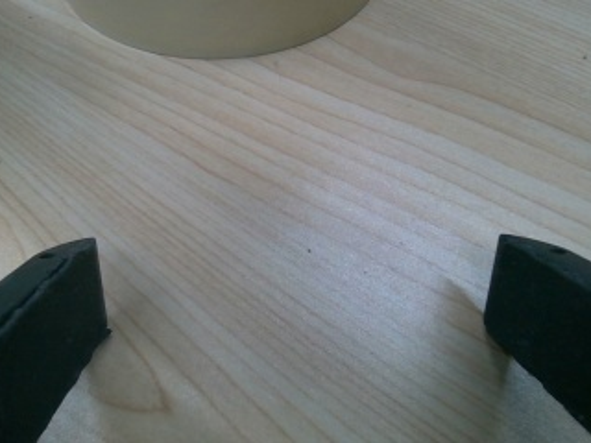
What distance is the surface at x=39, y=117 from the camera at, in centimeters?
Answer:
11.9 centimeters
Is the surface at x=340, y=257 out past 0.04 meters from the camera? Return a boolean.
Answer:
true
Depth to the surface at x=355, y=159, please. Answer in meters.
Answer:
0.121 meters
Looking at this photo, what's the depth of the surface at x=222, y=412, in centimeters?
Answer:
8.7 centimeters
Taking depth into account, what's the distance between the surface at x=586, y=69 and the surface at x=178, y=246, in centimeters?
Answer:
14.8 centimeters
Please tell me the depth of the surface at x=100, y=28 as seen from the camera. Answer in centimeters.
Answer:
13.7 centimeters
